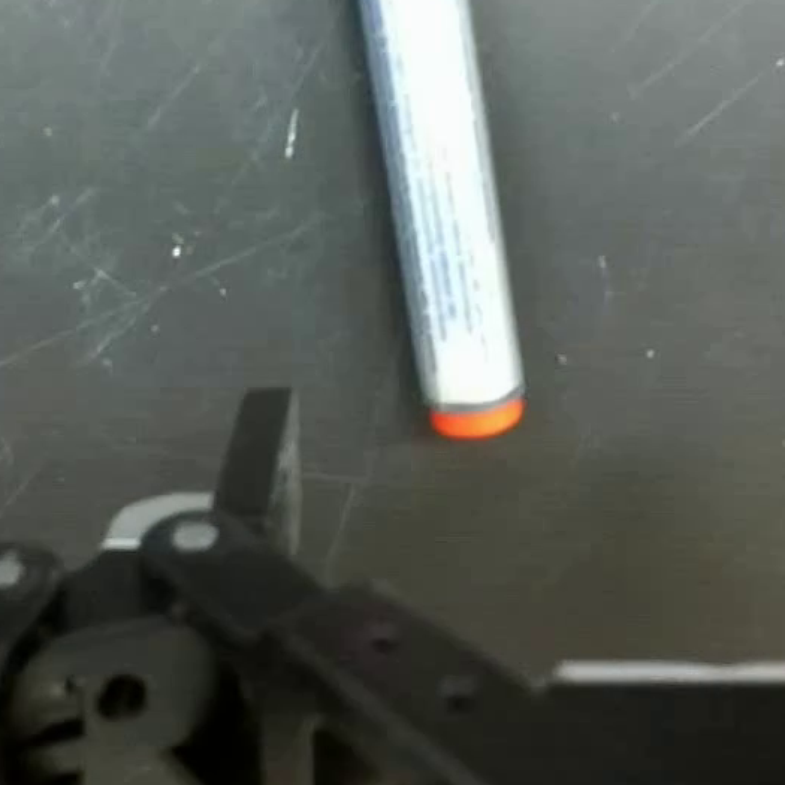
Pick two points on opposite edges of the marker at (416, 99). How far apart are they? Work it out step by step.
True span ≈ 1.9 cm
Edges: (374, 106), (482, 90)
Apparent span = sqrt((482 - 374)^2 + (106 - 90)^2) = 109 px
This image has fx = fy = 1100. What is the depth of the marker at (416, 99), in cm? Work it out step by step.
Distance from the camera = focal length * true span / apparent span = 1100 * 1.9 / 109 = 19.2 cm
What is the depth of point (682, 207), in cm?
21.0
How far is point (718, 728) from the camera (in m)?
0.090
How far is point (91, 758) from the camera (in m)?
0.115
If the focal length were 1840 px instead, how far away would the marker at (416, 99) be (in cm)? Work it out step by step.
Distance from the camera = focal length * true span / apparent span = 1840 * 1.9 / 109 = 32.1 cm
